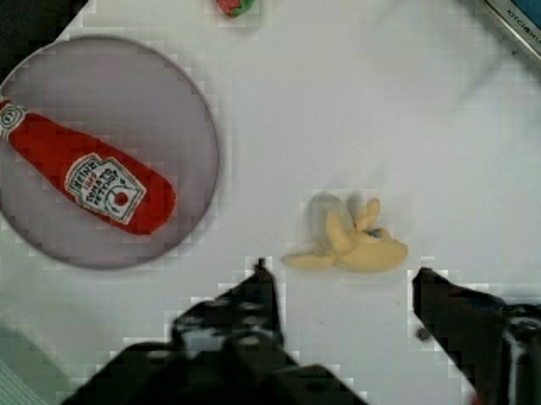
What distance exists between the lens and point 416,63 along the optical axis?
23.24 inches

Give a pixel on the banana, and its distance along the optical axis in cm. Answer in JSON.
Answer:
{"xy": [349, 245], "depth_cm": 56.6}

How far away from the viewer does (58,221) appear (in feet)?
1.815

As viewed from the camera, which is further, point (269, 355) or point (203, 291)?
point (203, 291)

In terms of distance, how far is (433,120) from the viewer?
0.590 m

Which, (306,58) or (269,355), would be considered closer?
(269,355)

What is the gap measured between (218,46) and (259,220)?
19.9cm

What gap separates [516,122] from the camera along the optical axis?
0.596 m

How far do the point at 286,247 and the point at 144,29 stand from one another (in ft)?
0.943

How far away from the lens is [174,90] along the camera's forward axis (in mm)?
570

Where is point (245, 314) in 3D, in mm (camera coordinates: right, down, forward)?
(-6, 28, 128)

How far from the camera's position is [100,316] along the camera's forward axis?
0.558 meters

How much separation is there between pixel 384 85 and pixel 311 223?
17.4cm

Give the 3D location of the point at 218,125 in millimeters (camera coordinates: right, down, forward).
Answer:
(-57, -85, 573)

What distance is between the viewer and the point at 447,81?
0.592 metres

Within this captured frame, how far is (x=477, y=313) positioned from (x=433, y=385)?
1.609 ft

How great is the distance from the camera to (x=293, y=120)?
0.578m
